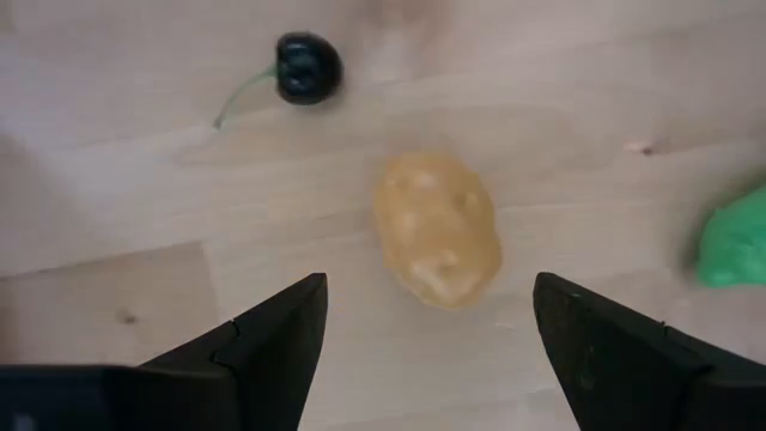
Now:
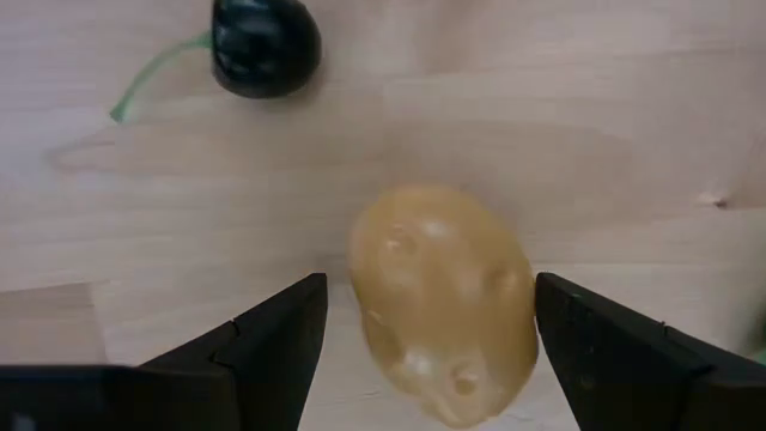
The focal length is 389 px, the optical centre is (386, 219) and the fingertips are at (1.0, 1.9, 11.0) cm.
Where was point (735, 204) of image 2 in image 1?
[659, 150]
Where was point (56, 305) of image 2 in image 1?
[181, 258]
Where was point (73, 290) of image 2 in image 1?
[190, 246]
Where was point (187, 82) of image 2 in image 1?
[260, 100]
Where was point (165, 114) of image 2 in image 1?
[247, 122]
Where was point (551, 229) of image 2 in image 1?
[517, 179]
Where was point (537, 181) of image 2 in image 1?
[503, 146]
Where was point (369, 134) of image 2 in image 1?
[381, 123]
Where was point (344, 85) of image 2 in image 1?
[362, 91]
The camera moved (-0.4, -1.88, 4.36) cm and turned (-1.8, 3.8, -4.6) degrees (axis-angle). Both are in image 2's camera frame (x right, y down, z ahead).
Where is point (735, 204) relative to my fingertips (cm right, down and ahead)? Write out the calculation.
Same point in image 1: (659, 150)
Lens distortion: small
With the camera's turn undone = (659, 150) rotated by (1.8, -3.8, 4.6) degrees = (628, 161)
Disparity in x = 628 - 735 = -107 px
Pixels from centre = 628 - 386 = 242 px
Depth = (focal length × move right - pixels from centre × move ahead) / disparity = (389 × (-0.4) - 242 × 4.36) / (-107) = (-155.6 - 1055.12) / (-107) = -1210.72 / (-107) = 11.3 cm
Right of the camera ≈ 10.3 cm
Down from the camera ≈ -0.5 cm
From the fingertips = (right, down, depth) - fingertips = (10.3, -0.5, 11.3) - (1.0, 1.9, 11.0) = (9.3, -2.4, 0.3) cm
Between the fingers? no
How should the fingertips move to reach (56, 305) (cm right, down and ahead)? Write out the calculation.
Same point in image 1: (181, 258)
Lens distortion: small
With the camera's turn undone = (181, 258) rotated by (1.8, -3.8, 4.6) degrees = (145, 229)
Disparity in x = 145 - 56 = 89 px
Pixels from centre = 145 - 386 = -241 px
Depth = (focal length × move right - pixels from centre × move ahead) / disparity = (389 × (-0.4) - (-241) × 4.36) / 89 = (-155.6 - (-1050.76)) / 89 = 895.16 / 89 = 10.1 cm
Right of the camera = (x - centre x) × depth / focal length = (56 - 386) × 10.1 / 389 = -8.6 cm
Down from the camera = (y - centre y) × depth / focal length = (305 - 219) × 10.1 / 389 = 2.2 cm
From the fingertips = (right, down, depth) - fingertips = (-8.6, 2.2, 10.1) - (1.0, 1.9, 11.0) = (-9.6, 0.3, -0.9) cm
Between the fingers? no
